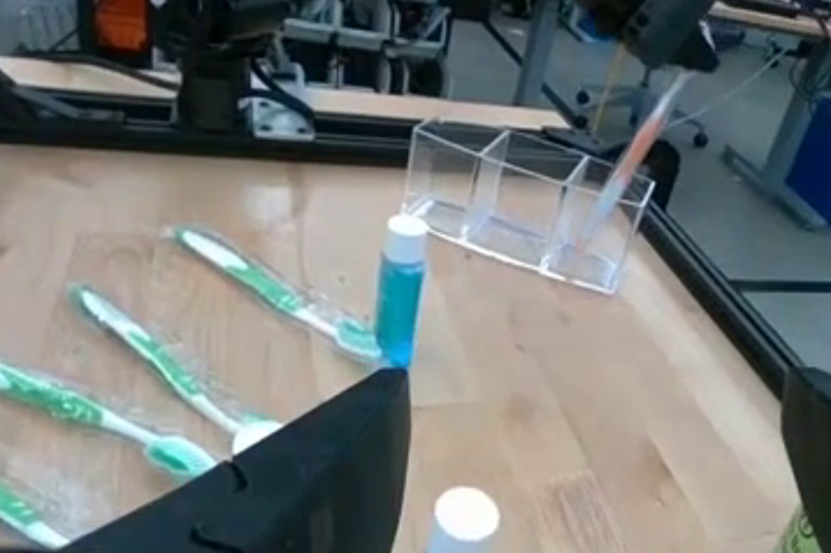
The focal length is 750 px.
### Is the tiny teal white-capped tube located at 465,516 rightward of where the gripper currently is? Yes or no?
No.

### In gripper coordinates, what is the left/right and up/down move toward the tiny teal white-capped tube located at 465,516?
Left by 3.1 centimeters; down by 11.3 centimeters.

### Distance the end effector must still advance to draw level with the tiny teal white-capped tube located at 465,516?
11.2 centimeters.

